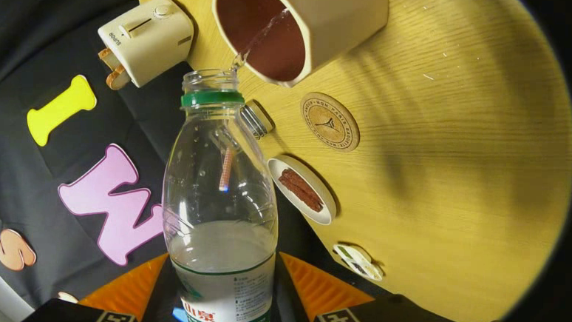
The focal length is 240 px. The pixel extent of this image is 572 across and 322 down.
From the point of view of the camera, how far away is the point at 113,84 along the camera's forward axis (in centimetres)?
37.1

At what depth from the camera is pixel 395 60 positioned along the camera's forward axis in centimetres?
17.8

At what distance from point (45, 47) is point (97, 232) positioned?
32.63 inches

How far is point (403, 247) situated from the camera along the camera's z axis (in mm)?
347

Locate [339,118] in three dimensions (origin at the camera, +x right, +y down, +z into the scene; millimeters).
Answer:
(68, -59, 290)

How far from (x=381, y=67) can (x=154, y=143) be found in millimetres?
600

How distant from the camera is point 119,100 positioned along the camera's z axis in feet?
1.849

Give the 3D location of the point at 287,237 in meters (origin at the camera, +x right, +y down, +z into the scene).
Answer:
(0.012, 0.272, 0.719)

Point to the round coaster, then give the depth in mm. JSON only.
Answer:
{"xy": [329, 121], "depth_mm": 310}

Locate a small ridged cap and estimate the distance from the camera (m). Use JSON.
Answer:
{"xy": [258, 119], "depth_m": 0.437}

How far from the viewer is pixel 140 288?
3.33 inches

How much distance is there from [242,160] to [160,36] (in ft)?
1.196

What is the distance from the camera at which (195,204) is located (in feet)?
0.316

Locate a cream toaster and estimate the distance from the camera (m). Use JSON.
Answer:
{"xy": [146, 40], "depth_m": 0.302}

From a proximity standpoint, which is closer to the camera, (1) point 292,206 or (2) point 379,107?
(2) point 379,107

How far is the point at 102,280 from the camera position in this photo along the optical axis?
51.7cm

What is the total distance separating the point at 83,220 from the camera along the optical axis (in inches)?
20.15

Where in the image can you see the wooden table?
(459,178)

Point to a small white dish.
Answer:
(304, 189)

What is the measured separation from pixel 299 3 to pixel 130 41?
34.9 cm

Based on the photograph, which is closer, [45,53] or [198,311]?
[198,311]

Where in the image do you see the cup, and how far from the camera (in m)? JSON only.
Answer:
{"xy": [300, 19], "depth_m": 0.095}

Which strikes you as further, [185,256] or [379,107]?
[379,107]
